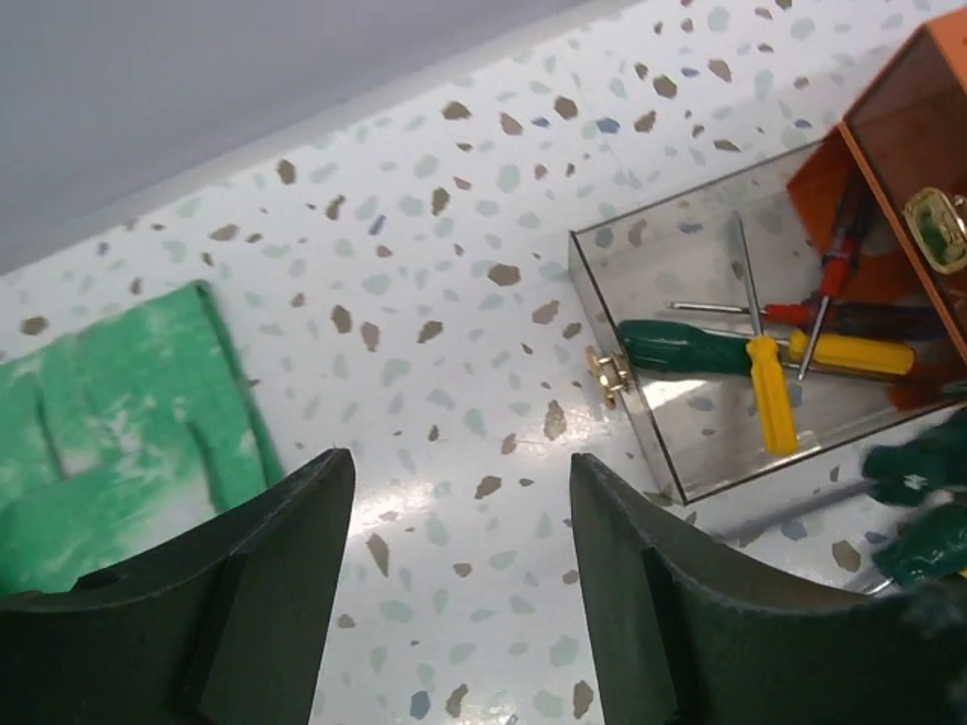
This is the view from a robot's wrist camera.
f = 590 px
The red screwdriver at (834, 271) is the target. Which way does the brass knob have to move in the image to reach it, right or left?
Options: right | left
-> right
Which way — right or left — should the gripper move to line up with the yellow screwdriver at (771, 399)?
Options: left | right
-> right
Which way across the photo must the green screwdriver at (680, 348) be dragged so that it reaches the red screwdriver at (834, 271)? Answer right or left.
Options: left | right
-> right
Is it true that advancing the gripper 4 inches would make its fingertips overshoot the brass knob?
Options: No | Yes
-> No
